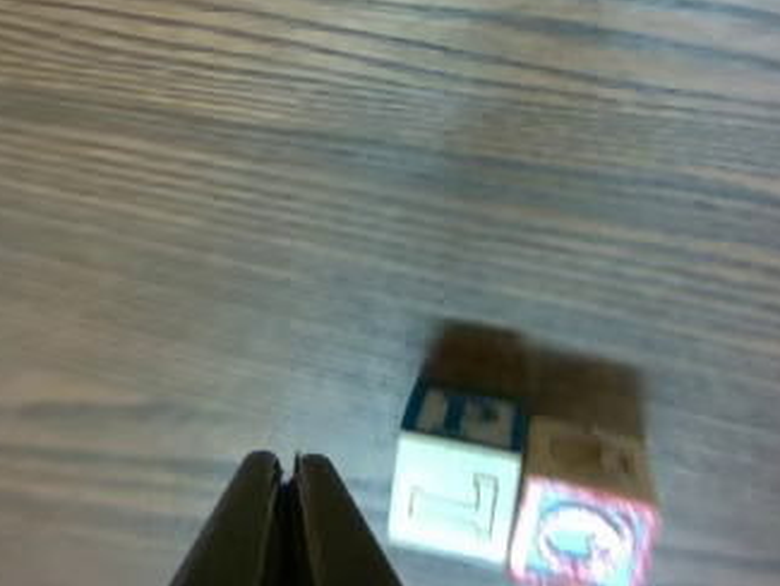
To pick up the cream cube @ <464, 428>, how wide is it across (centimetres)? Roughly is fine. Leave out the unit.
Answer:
3
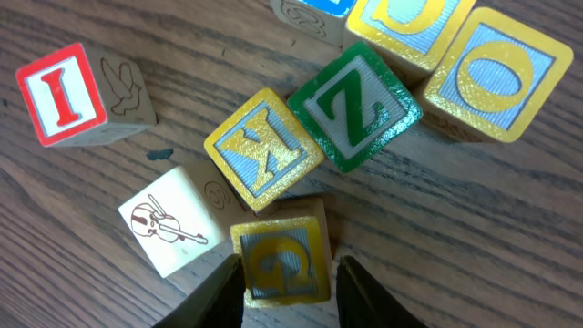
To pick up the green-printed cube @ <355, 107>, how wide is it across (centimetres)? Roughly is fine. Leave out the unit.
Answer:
3
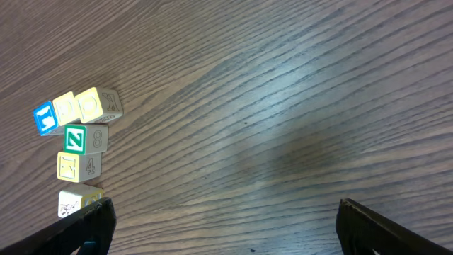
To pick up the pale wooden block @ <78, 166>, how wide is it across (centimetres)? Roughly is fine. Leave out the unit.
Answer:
3
